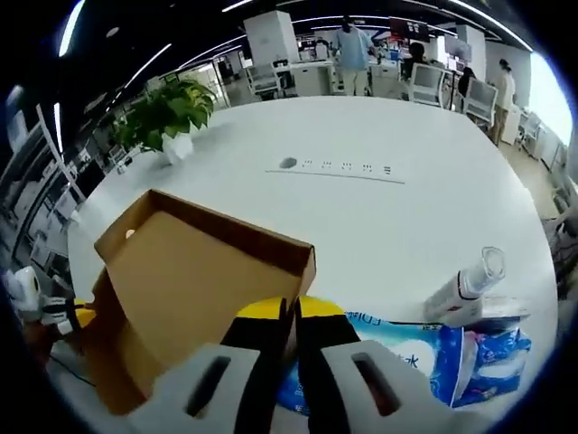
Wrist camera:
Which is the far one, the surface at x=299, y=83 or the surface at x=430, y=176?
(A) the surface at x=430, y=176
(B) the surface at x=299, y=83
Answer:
(B)
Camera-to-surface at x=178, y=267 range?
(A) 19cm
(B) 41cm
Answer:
(A)
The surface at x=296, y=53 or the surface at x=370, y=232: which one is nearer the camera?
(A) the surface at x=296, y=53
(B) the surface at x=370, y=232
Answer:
(B)
